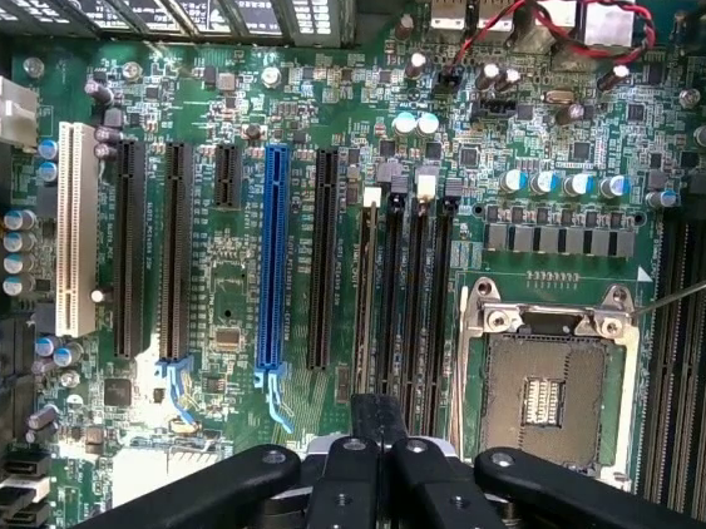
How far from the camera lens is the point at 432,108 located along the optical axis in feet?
0.666

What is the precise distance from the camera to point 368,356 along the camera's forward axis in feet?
0.676

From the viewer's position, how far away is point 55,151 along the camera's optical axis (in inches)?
7.63

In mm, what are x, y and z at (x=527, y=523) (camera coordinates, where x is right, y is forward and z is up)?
(35, 100, -53)

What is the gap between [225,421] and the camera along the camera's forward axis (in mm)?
210

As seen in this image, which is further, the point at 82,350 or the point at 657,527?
the point at 82,350

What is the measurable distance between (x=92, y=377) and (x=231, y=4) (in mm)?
161

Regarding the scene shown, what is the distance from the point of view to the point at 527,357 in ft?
0.682

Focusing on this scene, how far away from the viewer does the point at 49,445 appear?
20.9 centimetres

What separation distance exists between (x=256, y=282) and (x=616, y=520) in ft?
0.503

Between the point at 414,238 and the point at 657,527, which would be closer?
the point at 657,527

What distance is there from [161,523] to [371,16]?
0.192 meters

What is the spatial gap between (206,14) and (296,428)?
17.7cm

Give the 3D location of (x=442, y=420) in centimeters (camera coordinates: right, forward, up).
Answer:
(3.8, 21.0, -6.6)

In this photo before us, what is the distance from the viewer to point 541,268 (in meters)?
0.207

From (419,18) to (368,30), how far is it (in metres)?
0.021

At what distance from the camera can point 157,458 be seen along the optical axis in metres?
0.205

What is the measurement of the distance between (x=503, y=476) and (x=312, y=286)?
0.384 ft

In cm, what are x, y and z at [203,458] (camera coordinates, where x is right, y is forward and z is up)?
(-6.4, 20.7, -8.3)

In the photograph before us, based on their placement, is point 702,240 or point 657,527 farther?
point 702,240

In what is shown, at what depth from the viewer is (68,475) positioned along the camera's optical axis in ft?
0.688
